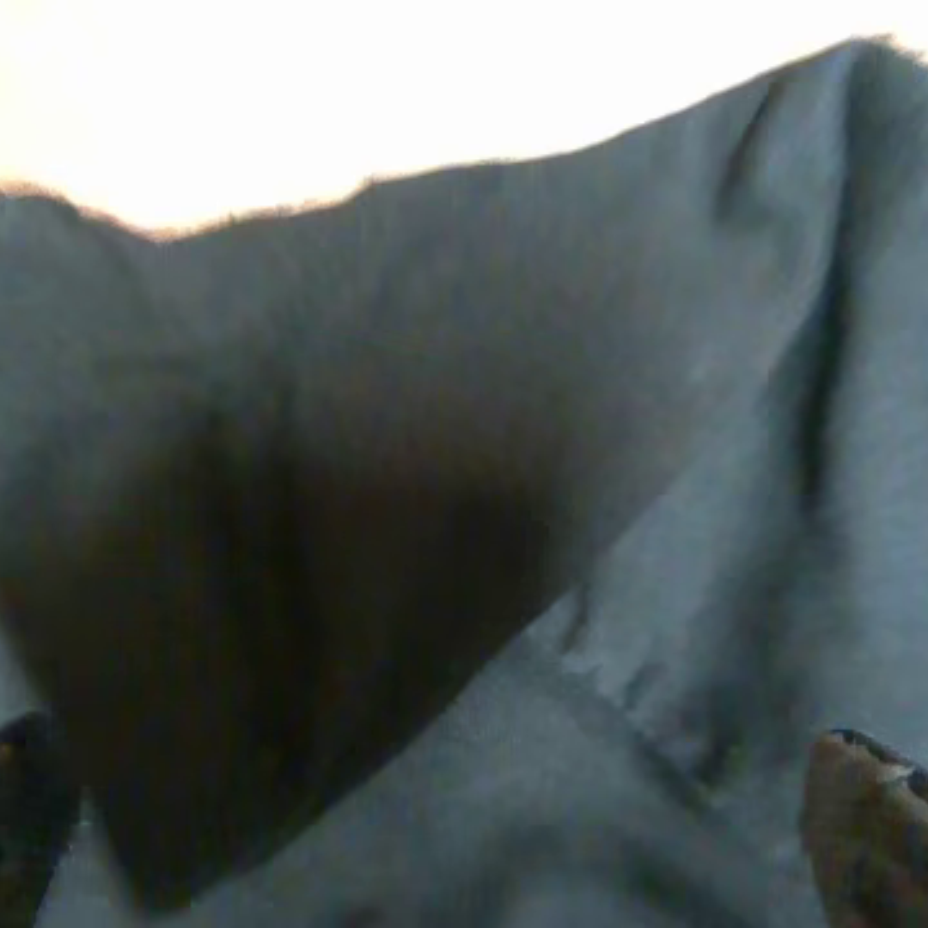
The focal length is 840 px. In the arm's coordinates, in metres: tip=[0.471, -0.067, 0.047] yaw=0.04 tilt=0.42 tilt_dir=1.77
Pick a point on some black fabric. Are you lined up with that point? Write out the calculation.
Black fabric: pixel (699, 387)
Where the gripper would land: (455, 650)
Gap right in the image ≈ 0.042 m
Gap up in the image ≈ 0.046 m
Image right, in the arm's axes = (cos(yaw), sin(yaw)) = (cos(0.04), sin(0.04)) = (0.999, 0.040)
Image up, in the arm's axes = (-sin(yaw), cos(yaw)) = (-0.040, 0.999)
Move = gap right × image right + gap up × image up = 0.042 × (0.999, 0.040) + 0.046 × (-0.040, 0.999) = (0.040, 0.048) m
Goal = tip + move = (0.471, -0.067) + (0.040, 0.048) = (0.511, -0.019) m
Length of the move = √(0.040² + 0.048²) = 0.062 m
Lined up (within 0.02 m)? 0.062 ≥ 0.02, so no
